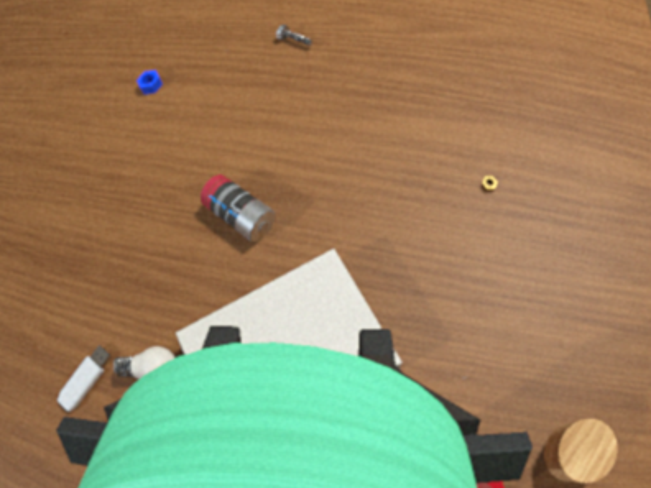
### what depth is the bolt near x=295, y=36 at
(Unit: centimetres) Format: JSON
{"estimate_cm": 42.6}

### Compute the depth of the USB stick near x=84, y=378 in camera coordinates. (Unit: centimetres) Format: JSON
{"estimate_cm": 32.3}

### Along the viewing direction, how far away is the spot at pixel x=554, y=86? (Unit: centimetres) Format: JSON
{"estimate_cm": 39.2}

### How far is the bulb near x=142, y=362 from where the picture was taken? (Unit: centimetres) Format: JSON
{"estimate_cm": 30.7}

